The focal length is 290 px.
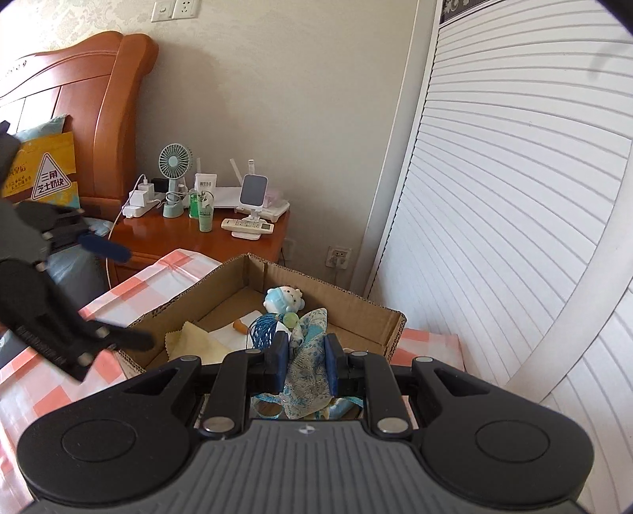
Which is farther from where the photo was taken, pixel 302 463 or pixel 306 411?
pixel 306 411

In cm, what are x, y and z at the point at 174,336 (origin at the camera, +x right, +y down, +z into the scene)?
(-16.6, 8.1, 33.8)

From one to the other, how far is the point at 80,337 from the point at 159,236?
62.7 cm

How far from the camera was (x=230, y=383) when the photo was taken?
0.08m

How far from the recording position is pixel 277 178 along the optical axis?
3.091ft

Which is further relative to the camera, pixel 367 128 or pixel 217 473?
pixel 367 128

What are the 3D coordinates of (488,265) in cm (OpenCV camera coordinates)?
(28.2, -1.0, 39.9)

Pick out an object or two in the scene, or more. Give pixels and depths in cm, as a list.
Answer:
- polished wooden nightstand (222, 241): 71.6 cm

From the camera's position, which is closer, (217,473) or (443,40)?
(217,473)

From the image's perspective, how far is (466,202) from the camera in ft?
1.59

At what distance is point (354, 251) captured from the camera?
1.08 m

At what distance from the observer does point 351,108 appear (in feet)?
2.65

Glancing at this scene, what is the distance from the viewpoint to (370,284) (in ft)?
3.51

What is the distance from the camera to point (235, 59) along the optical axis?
2.372 ft

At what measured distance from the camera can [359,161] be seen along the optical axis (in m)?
0.90

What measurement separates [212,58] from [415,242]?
32.57 inches

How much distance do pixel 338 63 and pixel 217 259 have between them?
67.5 centimetres

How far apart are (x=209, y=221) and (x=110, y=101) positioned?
52.1cm
